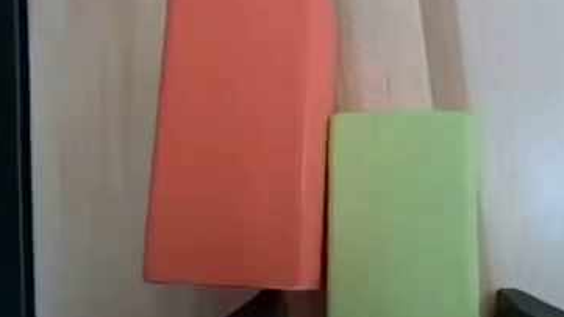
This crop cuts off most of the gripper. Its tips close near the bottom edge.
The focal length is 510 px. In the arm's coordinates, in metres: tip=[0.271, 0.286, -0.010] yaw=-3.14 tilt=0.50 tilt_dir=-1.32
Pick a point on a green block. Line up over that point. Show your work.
Green block: pixel (403, 266)
Spot straight below the gripper: (398, 309)
Gap right in the image ≈ 0.002 m
Gap up in the image ≈ 0.008 m
Image right, in the arm's axes = (cos(yaw), sin(yaw)) = (cos(-3.14), sin(-3.14)) = (-1.000, -0.002)
Image up, in the arm's axes = (-sin(yaw), cos(yaw)) = (0.002, -1.000)
Move = gap right × image right + gap up × image up = 0.002 × (-1.000, -0.002) + 0.008 × (0.002, -1.000) = (-0.002, -0.008) m
Goal = tip + move = (0.271, 0.286) + (-0.002, -0.008) = (0.269, 0.278) m
Length of the move = √((-0.002)² + (-0.008)²) = 0.008 m
Already lined up (within 0.02 m)? 0.008 < 0.02, so yes
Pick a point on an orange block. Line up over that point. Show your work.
Orange block: pixel (238, 119)
Spot straight below the gripper: (398, 309)
Gap right in the image ≈ -0.024 m
Gap up in the image ≈ 0.031 m
Image right, in the arm's axes = (cos(yaw), sin(yaw)) = (cos(-3.14), sin(-3.14)) = (-1.000, -0.002)
Image up, in the arm's axes = (-sin(yaw), cos(yaw)) = (0.002, -1.000)
Move = gap right × image right + gap up × image up = -0.024 × (-1.000, -0.002) + 0.031 × (0.002, -1.000) = (0.024, -0.031) m
Goal = tip + move = (0.271, 0.286) + (0.024, -0.031) = (0.295, 0.255) m
Length of the move = √(0.024² + (-0.031)²) = 0.039 m
Already lined up (within 0.02 m)? 0.039 ≥ 0.02, so no
